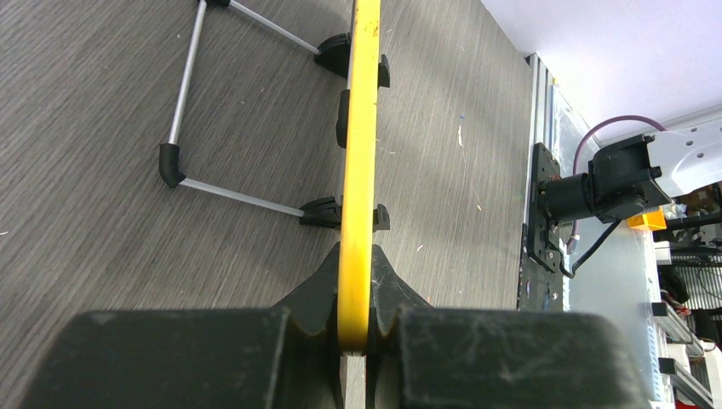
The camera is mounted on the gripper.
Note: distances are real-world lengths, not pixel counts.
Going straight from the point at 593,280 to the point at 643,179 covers 256 millimeters.
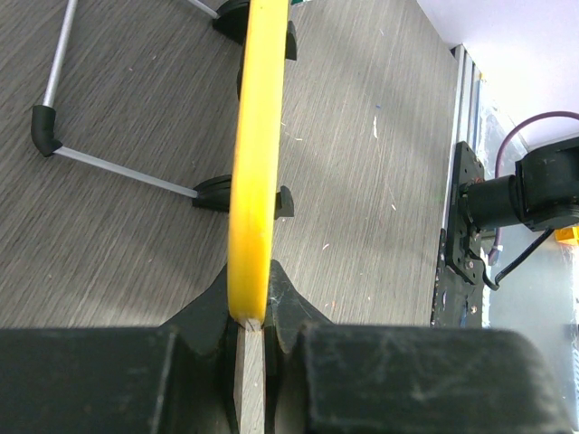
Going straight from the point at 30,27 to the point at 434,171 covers 452 millimeters.
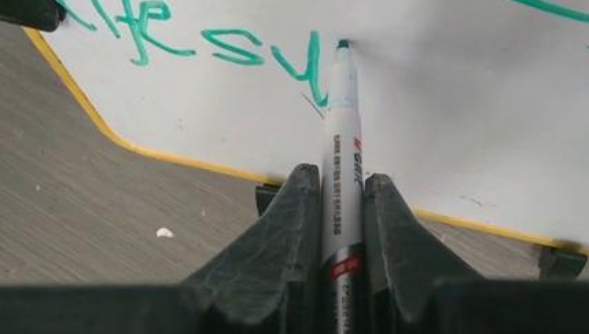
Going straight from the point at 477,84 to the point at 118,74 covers 149 millimeters.
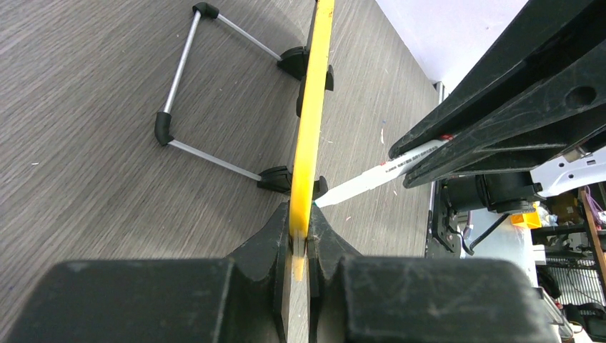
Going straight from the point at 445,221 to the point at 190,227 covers 445 millimeters.
